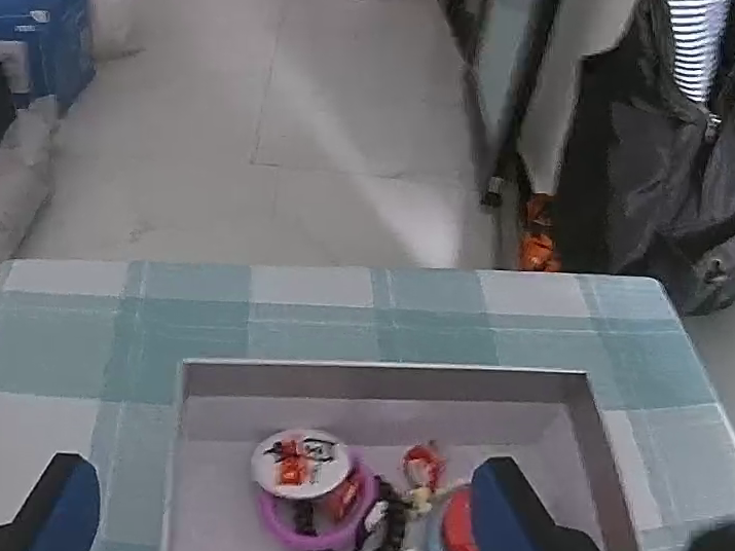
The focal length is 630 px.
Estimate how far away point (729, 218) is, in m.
0.44
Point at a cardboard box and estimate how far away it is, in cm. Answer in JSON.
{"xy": [15, 10], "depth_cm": 109.4}
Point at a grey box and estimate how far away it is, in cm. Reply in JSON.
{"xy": [359, 400], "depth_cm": 27.1}
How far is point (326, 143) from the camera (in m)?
1.29
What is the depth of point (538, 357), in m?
0.35
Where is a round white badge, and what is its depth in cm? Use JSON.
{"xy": [295, 465], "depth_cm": 26.5}
